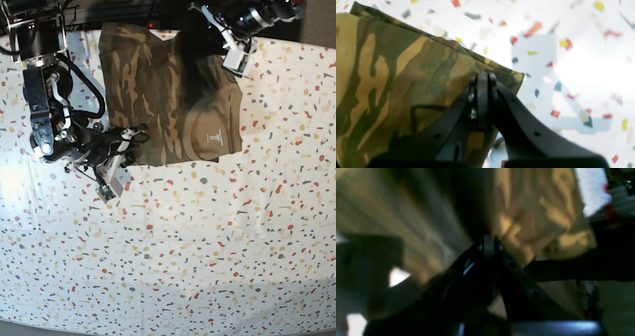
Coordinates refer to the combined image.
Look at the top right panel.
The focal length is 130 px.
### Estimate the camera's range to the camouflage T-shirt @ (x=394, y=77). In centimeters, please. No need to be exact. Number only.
12

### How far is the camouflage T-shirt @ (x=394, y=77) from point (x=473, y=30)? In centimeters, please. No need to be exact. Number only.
9

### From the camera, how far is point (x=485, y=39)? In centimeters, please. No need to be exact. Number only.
13

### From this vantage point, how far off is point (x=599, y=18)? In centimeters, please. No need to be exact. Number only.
12

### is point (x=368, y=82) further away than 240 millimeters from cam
no

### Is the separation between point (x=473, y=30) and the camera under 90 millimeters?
no

